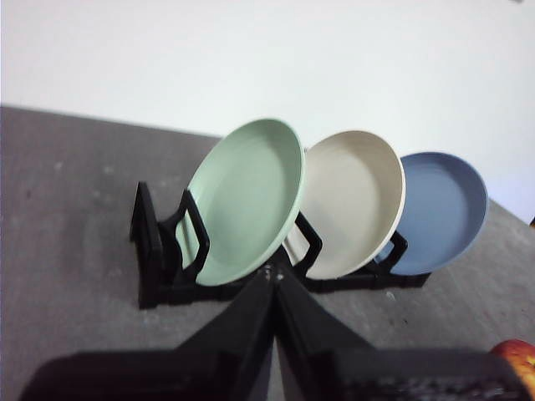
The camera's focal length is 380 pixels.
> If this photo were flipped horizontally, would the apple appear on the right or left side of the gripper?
left
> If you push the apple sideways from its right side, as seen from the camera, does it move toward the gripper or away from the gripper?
toward the gripper
